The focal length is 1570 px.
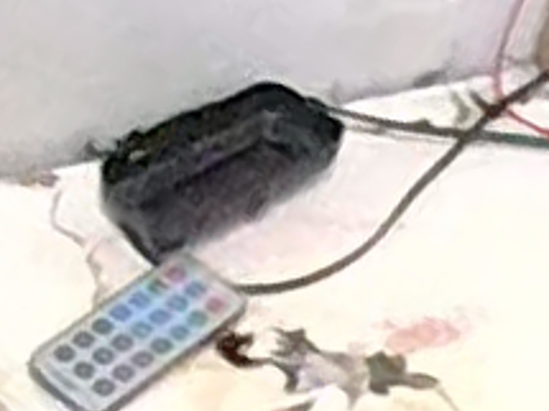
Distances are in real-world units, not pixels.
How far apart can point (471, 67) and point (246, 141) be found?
0.13 metres

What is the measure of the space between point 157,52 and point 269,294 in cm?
13.1

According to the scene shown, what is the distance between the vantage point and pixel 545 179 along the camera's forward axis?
27.33 inches

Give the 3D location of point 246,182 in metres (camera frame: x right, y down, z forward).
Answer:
(-0.012, -0.010, 0.669)

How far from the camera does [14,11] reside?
25.20 inches

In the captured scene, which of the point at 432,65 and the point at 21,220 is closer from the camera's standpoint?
the point at 21,220

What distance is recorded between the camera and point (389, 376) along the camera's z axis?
0.60 metres

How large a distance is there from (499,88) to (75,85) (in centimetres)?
19.9

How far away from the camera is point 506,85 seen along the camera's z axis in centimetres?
74.1

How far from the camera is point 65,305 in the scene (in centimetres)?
60.6

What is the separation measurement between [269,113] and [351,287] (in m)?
0.10

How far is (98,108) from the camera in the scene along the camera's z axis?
693mm

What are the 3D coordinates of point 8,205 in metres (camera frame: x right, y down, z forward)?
(-0.109, 0.000, 0.637)

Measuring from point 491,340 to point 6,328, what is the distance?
0.19m

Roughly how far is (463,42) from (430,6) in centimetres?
2.8

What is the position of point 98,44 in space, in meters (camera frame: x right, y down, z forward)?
(-0.076, -0.069, 0.673)

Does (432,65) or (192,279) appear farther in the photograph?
(432,65)

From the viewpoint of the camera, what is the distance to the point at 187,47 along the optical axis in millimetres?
691

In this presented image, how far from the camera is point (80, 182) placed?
653mm

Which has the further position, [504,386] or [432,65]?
[432,65]

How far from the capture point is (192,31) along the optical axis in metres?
0.69
